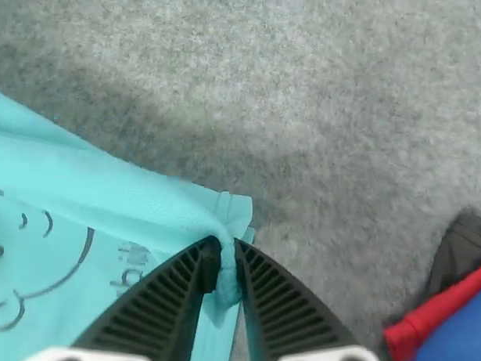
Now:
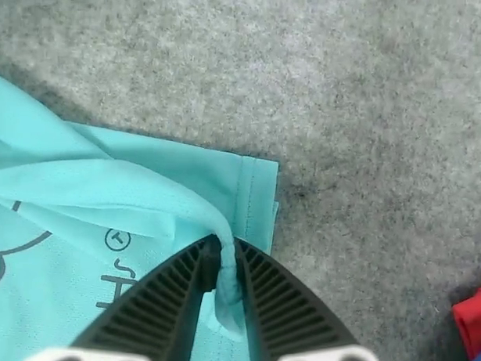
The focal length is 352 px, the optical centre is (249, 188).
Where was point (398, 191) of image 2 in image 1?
[339, 238]
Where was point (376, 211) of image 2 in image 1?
[322, 254]
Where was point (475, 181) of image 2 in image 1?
[401, 229]
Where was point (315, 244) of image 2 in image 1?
hidden
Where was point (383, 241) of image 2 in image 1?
[328, 278]
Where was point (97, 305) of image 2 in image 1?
hidden
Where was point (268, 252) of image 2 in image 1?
hidden
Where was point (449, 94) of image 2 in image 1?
[377, 161]
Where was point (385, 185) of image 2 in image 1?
[329, 234]
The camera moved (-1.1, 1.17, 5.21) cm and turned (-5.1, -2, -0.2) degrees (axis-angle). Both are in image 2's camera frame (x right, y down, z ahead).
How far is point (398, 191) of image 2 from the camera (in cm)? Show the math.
Match in image 1: (339, 238)
Lens distortion: small
With the camera's turn undone = (339, 238) rotated by (5.1, 2, 0.2) degrees = (351, 207)
Disparity in x = 351 − 398 = -47 px
Pixels from centre = 351 − 249 = 102 px
Depth = (focal length × move right − pixels from centre × move ahead) / disparity = (352 × (-1.1) − 102 × 5.21) / (-47) = (-387.2 − 531.42) / (-47) = -918.62 / (-47) = 19.5 cm
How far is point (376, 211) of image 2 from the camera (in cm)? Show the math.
Match in image 1: (322, 254)
Lens distortion: small
With the camera's turn undone = (322, 254) rotated by (5.1, 2, 0.2) degrees = (334, 223)
Disparity in x = 334 − 376 = -42 px
Pixels from centre = 334 − 249 = 85 px
Depth = (focal length × move right − pixels from centre × move ahead) / disparity = (352 × (-1.1) − 85 × 5.21) / (-42) = (-387.2 − 442.85) / (-42) = -830.05 / (-42) = 19.8 cm
